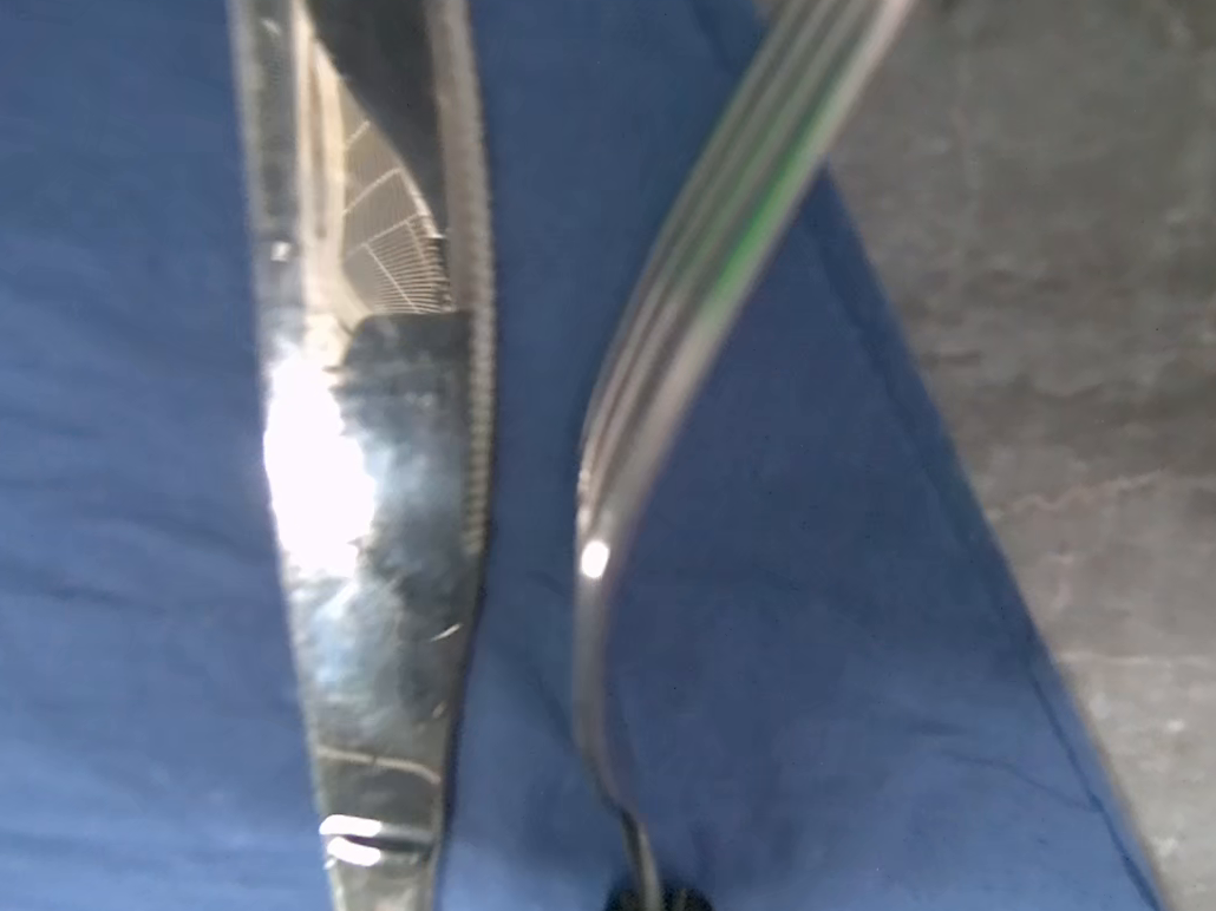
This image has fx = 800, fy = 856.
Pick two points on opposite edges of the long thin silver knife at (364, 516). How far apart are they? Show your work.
Actual size ≈ 1.8 cm
Opposite edges: (274, 523), (484, 507)
Apparent size = √((484 − 274)² + (523 − 507)²) = 211 px
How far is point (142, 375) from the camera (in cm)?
6.2
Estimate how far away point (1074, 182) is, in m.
0.059
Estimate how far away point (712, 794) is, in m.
0.086
